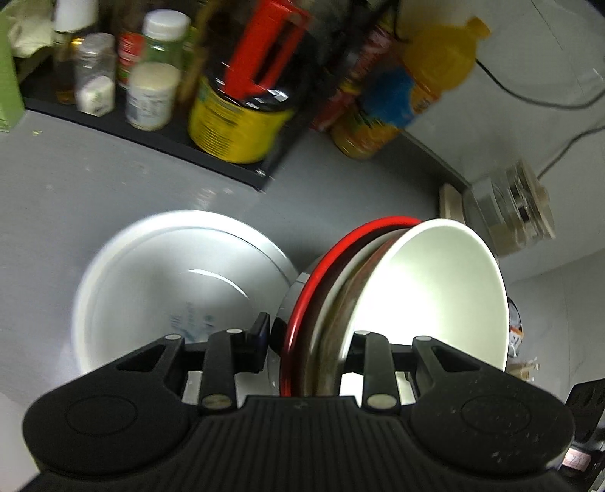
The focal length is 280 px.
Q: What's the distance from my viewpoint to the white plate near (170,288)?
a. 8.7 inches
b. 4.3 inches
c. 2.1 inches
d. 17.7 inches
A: a
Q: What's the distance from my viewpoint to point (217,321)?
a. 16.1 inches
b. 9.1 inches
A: b
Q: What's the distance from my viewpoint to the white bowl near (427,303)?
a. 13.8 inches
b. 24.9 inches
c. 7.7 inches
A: c
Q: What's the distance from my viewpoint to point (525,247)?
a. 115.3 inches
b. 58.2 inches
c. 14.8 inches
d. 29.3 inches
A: c
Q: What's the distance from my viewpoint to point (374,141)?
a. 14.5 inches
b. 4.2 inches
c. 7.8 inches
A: a
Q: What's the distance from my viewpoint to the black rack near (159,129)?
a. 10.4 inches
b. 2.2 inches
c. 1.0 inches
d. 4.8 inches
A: a
